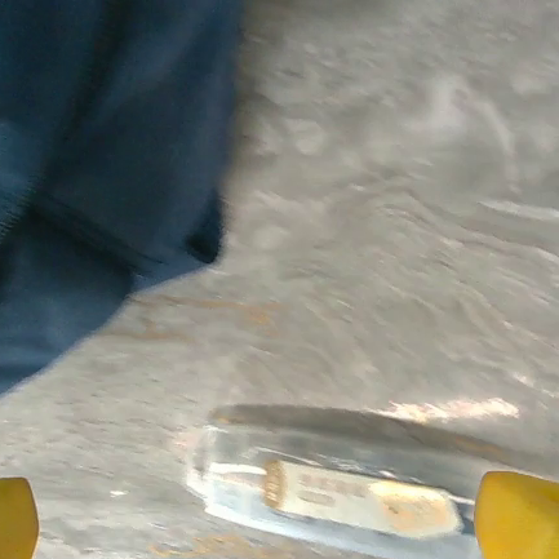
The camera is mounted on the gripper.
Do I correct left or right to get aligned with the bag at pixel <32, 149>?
left
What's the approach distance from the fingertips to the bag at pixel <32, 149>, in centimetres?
5.6
